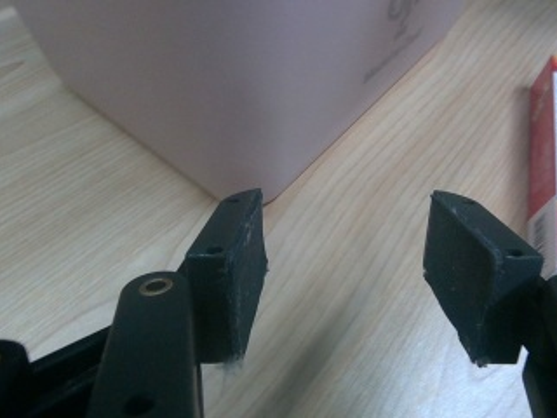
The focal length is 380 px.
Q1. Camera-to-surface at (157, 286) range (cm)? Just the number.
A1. 7.4

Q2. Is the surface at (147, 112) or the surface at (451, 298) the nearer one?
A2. surface at (451, 298)

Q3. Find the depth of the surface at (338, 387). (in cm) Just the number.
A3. 13.2

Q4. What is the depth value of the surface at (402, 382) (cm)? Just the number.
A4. 13.3

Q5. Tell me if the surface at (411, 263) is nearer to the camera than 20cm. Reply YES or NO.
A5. YES

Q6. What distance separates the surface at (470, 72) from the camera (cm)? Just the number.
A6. 22.6

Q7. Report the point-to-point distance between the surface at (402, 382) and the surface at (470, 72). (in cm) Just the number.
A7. 19.1

